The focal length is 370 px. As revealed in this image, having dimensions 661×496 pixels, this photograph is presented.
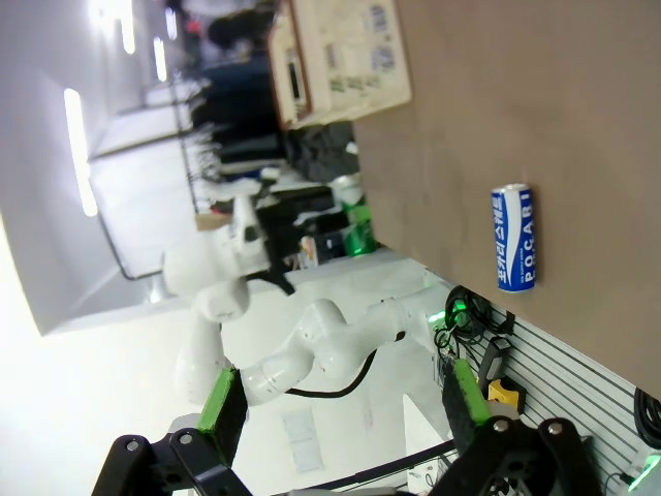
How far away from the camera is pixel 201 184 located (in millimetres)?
1799

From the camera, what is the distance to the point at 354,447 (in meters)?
1.935

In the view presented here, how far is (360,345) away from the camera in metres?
0.887

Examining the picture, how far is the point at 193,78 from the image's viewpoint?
171.4 centimetres

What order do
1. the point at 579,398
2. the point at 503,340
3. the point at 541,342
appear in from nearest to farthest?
1. the point at 579,398
2. the point at 541,342
3. the point at 503,340

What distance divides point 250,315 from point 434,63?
144.7 centimetres

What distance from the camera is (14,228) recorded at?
1.440m

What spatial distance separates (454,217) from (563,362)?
0.348 m

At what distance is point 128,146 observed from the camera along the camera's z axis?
1779mm

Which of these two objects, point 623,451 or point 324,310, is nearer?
point 623,451

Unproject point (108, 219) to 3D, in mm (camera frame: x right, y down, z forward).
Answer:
(-1225, -174, 1843)

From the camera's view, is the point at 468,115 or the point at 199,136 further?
the point at 199,136

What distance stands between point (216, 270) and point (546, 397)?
2.246 feet

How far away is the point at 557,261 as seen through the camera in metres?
0.406

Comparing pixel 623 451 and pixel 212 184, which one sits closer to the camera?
pixel 623 451

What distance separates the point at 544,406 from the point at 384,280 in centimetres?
149.0

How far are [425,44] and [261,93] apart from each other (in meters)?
1.394

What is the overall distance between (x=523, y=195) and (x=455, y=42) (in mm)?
258

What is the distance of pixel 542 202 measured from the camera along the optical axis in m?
0.410

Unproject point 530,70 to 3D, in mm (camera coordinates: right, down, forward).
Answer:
(237, -213, 365)

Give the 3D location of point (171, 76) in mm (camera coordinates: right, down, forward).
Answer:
(-816, -901, 1693)

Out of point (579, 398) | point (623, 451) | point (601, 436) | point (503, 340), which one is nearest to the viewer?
point (623, 451)

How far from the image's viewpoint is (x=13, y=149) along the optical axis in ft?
4.882
